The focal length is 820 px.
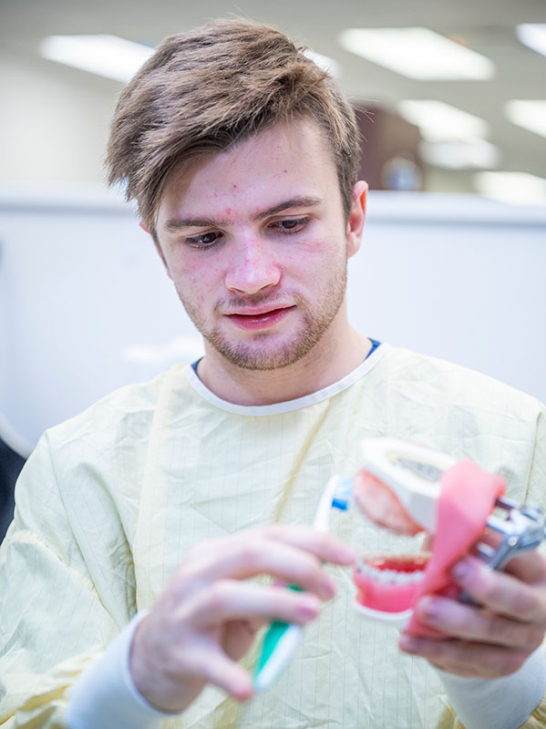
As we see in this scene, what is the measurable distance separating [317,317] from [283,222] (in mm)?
126

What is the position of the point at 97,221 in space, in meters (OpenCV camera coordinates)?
(-0.38, -0.31, 1.80)

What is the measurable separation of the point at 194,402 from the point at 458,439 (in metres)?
0.37

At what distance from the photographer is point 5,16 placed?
419 cm

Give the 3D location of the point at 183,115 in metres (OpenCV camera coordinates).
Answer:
(-0.11, -0.30, 1.00)

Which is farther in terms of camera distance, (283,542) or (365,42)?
(365,42)

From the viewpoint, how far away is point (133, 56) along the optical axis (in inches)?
167

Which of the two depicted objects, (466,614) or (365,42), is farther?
(365,42)

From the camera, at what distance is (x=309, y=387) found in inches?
44.3

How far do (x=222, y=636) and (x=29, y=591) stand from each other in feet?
1.55

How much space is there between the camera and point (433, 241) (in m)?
1.62

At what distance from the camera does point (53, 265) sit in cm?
184

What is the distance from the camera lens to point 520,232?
1.57m

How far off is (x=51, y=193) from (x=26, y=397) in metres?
0.47

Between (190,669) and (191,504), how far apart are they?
0.48 meters

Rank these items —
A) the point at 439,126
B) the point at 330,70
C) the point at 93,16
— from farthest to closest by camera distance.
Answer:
1. the point at 439,126
2. the point at 93,16
3. the point at 330,70

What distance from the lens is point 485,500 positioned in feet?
2.00

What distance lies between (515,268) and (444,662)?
1.06m

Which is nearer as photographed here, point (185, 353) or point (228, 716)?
point (228, 716)

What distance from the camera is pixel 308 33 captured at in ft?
12.9

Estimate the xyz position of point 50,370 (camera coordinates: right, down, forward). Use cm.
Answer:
(-51, 1, 187)

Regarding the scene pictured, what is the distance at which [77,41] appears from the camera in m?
4.23

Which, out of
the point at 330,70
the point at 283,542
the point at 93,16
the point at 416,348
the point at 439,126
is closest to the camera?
the point at 283,542
